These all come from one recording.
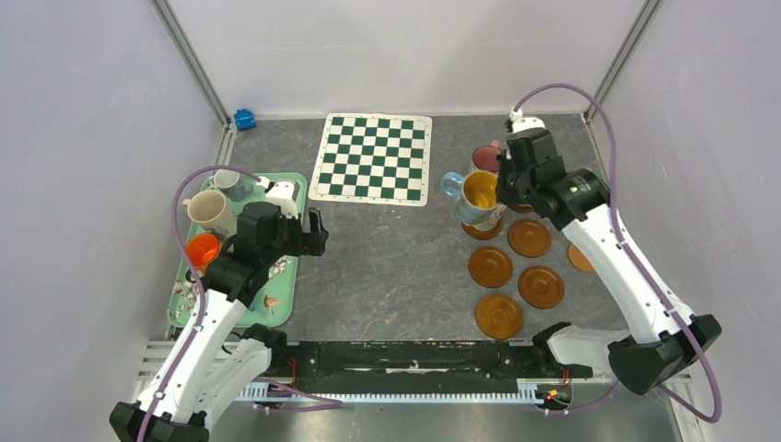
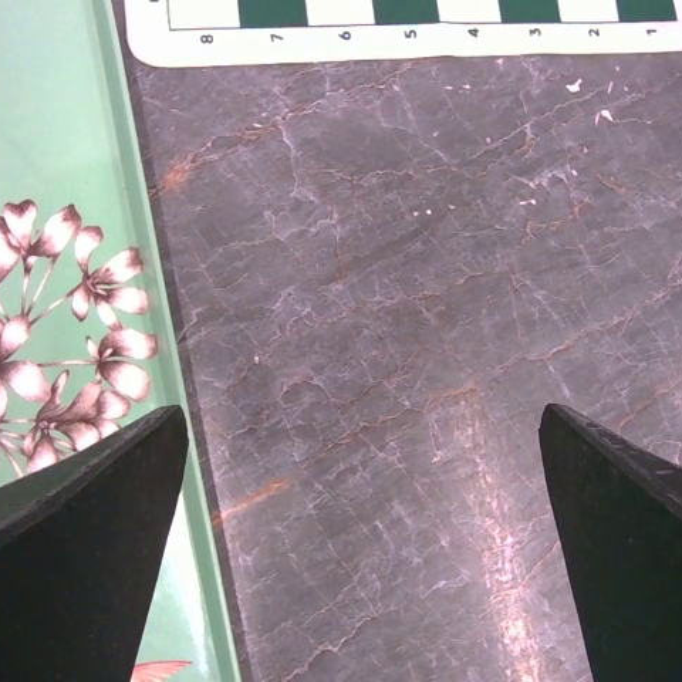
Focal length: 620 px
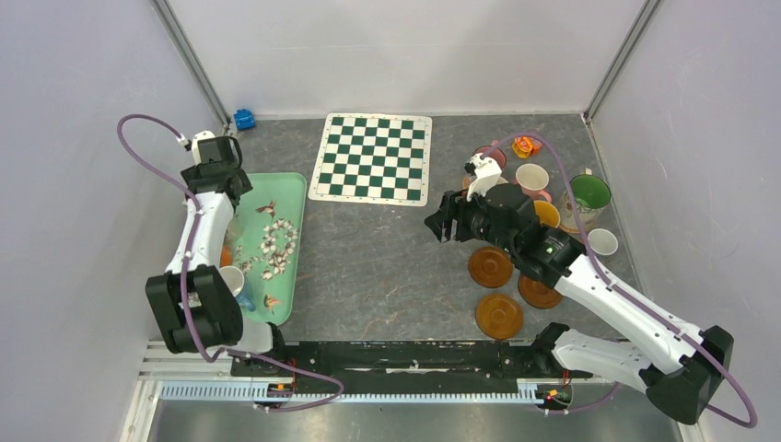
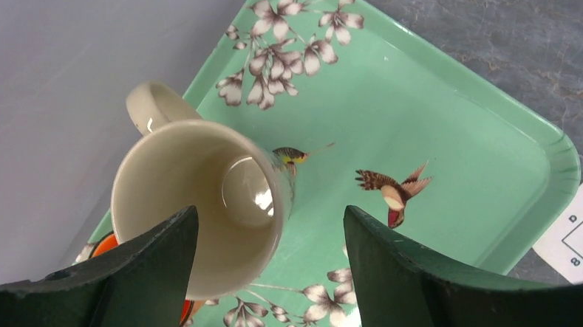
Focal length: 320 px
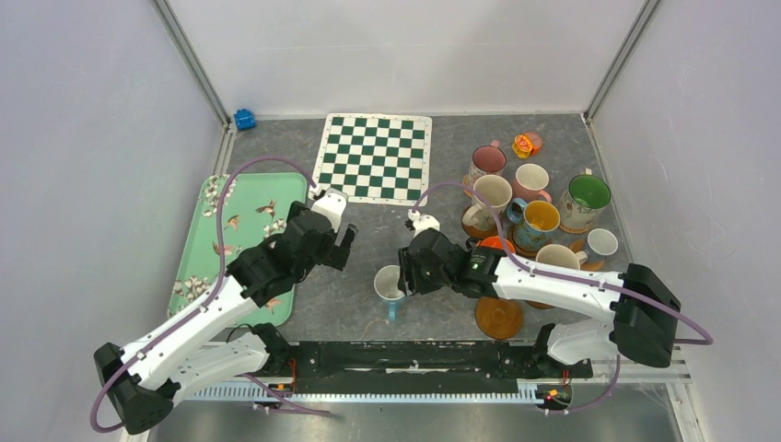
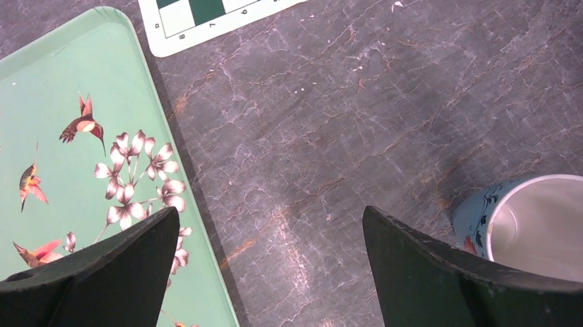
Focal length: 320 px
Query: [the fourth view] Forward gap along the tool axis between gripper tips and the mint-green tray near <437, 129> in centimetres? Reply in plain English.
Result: The axial distance from the jaws to the mint-green tray near <437, 129> is 11.9 centimetres.
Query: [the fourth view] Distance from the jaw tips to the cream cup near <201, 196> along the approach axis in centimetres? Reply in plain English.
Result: The forward distance from the fingertips along the gripper's axis to the cream cup near <201, 196> is 6.4 centimetres.
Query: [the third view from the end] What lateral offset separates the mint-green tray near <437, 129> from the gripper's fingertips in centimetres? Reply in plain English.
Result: Seen from the wrist camera, the mint-green tray near <437, 129> is offset from the fingertips by 14.0 centimetres to the right.
